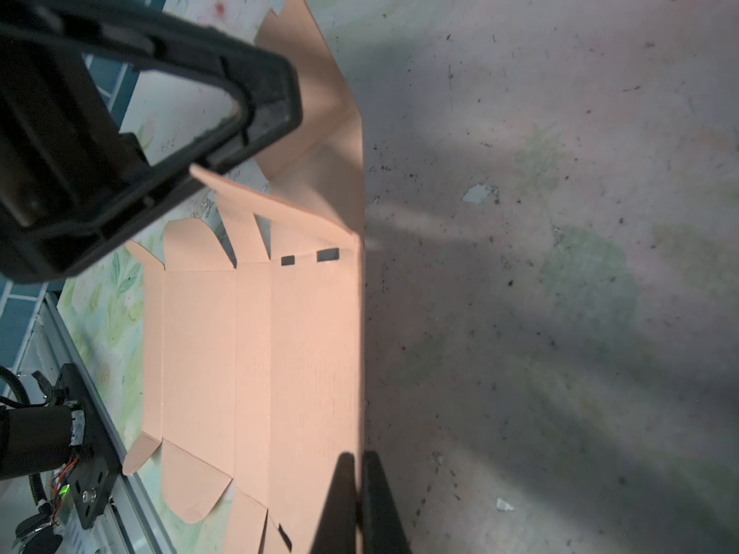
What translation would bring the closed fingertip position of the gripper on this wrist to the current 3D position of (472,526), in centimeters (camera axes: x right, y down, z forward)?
(5.1, 5.0, 4.6)

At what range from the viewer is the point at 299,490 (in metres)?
0.136

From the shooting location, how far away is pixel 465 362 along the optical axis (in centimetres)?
15.4

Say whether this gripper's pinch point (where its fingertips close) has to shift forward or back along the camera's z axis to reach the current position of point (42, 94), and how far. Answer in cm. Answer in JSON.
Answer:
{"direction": "back", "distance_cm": 1.8}

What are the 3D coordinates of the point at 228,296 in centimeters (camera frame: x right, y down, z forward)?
(-9.6, 1.3, 20.8)

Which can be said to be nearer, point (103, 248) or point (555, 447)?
point (103, 248)

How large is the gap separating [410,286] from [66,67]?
15.2 cm

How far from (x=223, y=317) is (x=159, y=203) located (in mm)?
141

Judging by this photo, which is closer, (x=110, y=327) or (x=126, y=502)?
(x=126, y=502)

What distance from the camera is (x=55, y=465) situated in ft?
0.998

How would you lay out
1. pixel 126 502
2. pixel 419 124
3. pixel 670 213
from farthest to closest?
1. pixel 126 502
2. pixel 419 124
3. pixel 670 213

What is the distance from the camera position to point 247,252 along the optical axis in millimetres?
194

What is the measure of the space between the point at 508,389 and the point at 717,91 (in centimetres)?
13.7

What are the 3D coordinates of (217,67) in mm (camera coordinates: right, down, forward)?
(-36, -46, 74)

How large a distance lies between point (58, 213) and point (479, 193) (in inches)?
6.60

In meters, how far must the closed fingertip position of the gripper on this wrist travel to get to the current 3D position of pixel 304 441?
0.050

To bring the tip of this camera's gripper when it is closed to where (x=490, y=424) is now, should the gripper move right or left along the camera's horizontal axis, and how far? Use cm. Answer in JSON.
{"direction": "right", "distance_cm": 6.0}

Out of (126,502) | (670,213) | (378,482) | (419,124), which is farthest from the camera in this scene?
(126,502)

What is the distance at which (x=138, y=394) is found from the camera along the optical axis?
30.0 cm

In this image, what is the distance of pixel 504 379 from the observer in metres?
0.145

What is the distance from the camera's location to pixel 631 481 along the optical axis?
0.385 feet

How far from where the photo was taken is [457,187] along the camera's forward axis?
0.176 metres

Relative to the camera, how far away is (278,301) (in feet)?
0.537

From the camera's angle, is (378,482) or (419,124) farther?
(419,124)

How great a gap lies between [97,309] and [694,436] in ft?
1.808

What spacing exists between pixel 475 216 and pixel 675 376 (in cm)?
9.8

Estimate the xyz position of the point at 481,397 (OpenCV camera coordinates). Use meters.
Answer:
(0.052, 0.053, 0.147)
